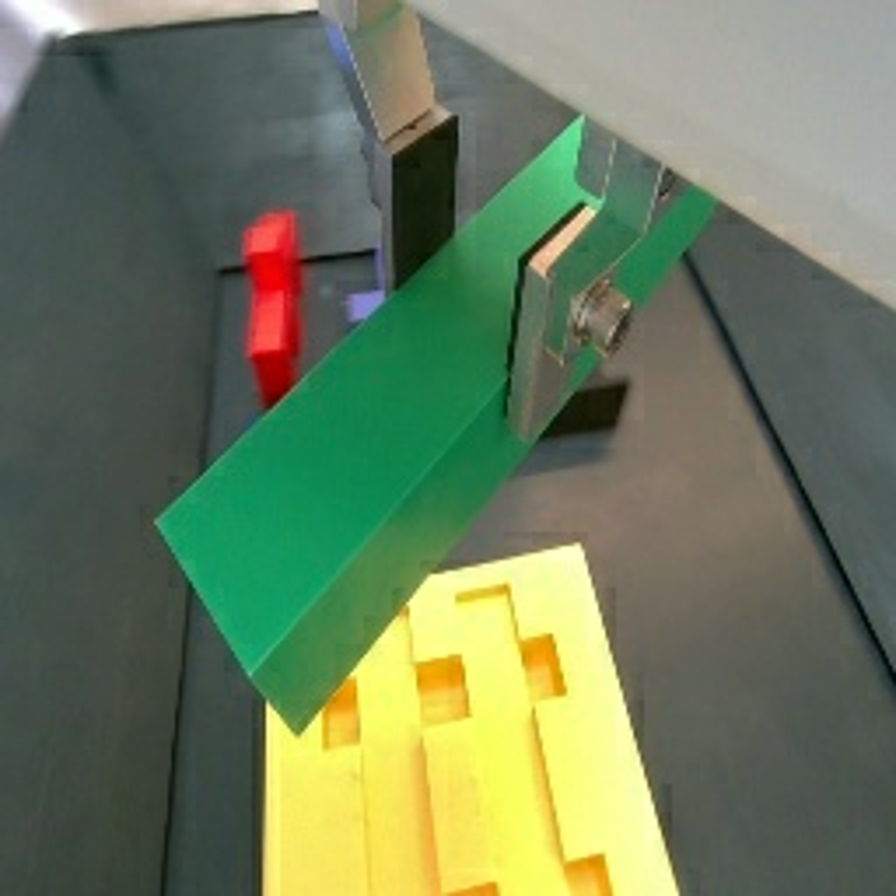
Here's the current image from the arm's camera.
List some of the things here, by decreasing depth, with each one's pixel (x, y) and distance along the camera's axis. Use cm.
- purple plastic block: [358, 306]; 56.1 cm
- red plastic block: [271, 246]; 49.5 cm
- yellow puzzle board: [484, 743]; 34.9 cm

